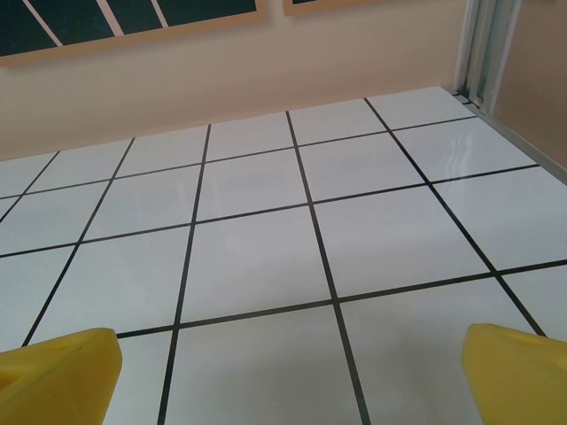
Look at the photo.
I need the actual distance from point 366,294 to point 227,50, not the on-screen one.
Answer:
The straight-line distance between point 366,294 and point 227,50 is 35.1 centimetres.
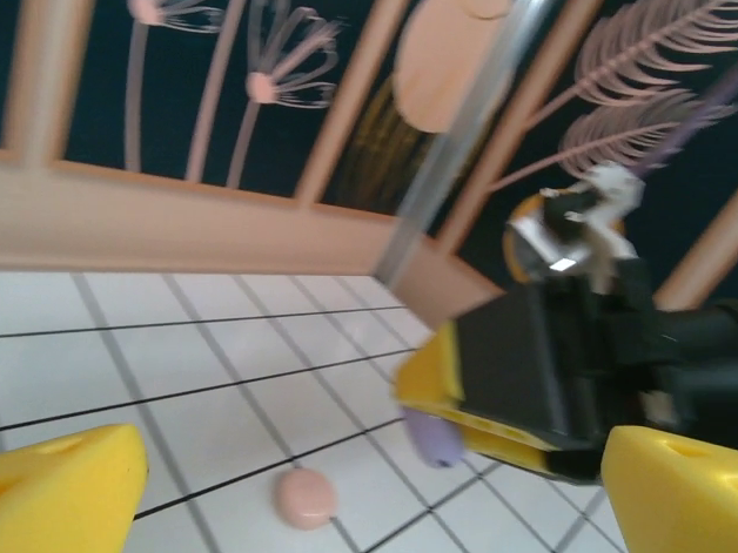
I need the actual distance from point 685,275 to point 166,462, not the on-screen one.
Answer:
The straight-line distance between point 685,275 and point 166,462 is 65.4 centimetres.
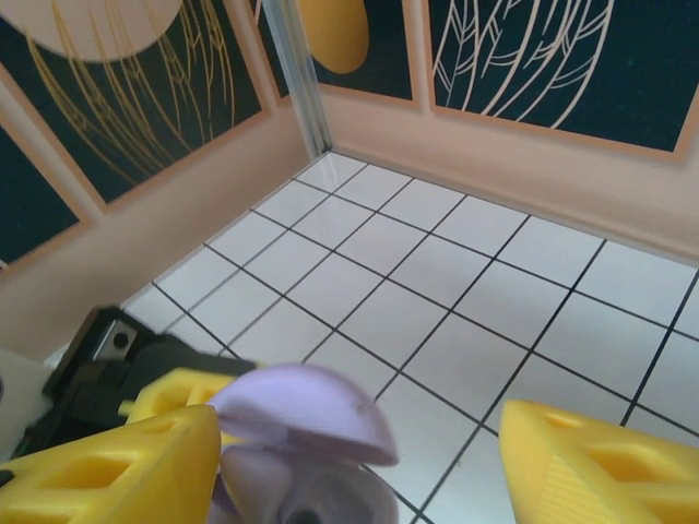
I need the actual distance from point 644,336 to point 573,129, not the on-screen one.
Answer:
The straight-line distance between point 644,336 and point 573,129 is 25.4 centimetres.
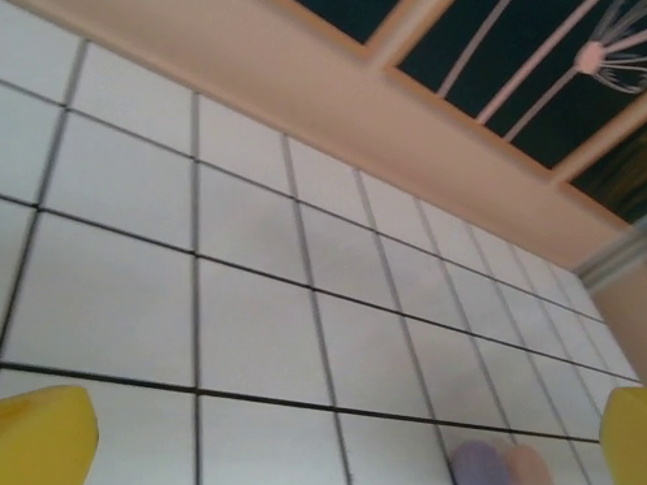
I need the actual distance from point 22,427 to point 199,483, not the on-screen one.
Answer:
The straight-line distance between point 22,427 and point 199,483 is 21.2 centimetres.
